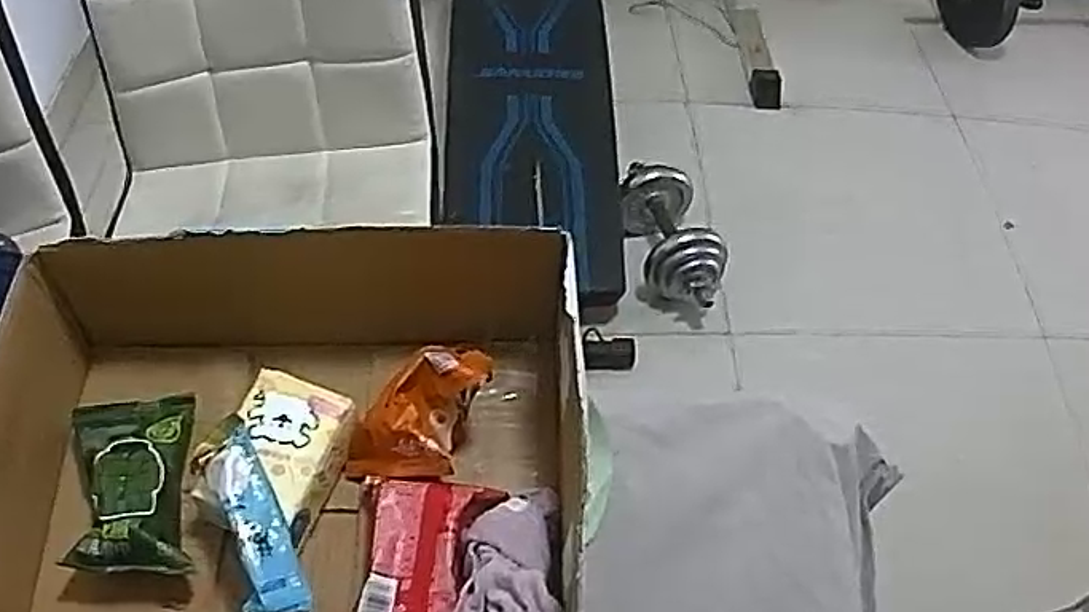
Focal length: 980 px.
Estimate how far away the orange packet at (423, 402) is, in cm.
57.1
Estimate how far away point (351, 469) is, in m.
0.59
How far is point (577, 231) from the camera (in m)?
1.54
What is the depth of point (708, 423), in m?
0.61
